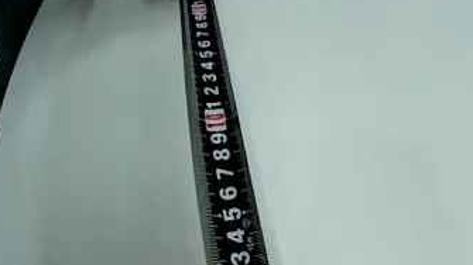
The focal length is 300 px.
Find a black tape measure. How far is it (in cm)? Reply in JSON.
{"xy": [233, 237], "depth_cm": 11.8}
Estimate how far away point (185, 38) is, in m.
0.18
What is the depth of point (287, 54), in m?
0.18
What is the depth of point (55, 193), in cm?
14.4
